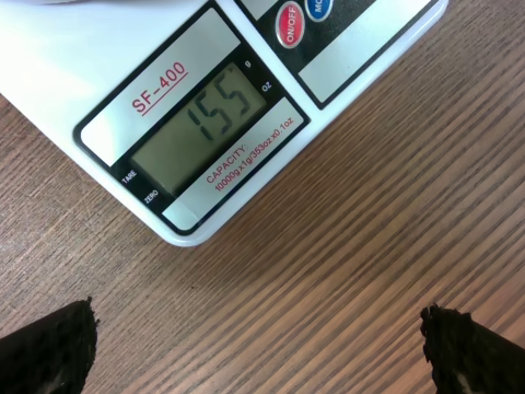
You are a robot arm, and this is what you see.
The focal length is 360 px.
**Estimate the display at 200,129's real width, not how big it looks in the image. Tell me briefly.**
About 2.0 cm across.

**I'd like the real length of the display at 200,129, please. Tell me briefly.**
Somewhere around 5.0 cm.

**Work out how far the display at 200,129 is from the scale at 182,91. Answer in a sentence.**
That's roughly 1.5 cm.

